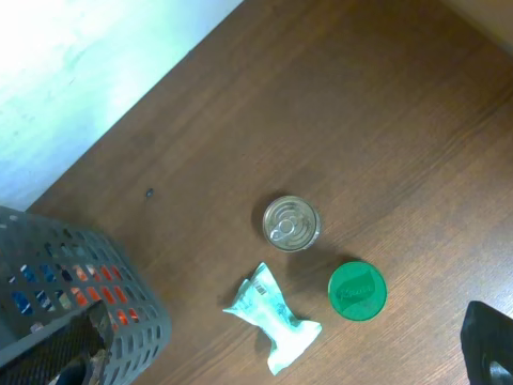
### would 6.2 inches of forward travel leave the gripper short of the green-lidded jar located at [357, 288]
Yes

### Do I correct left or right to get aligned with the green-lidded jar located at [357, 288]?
Right

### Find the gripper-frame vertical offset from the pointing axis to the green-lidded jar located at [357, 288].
Down 7.4 inches

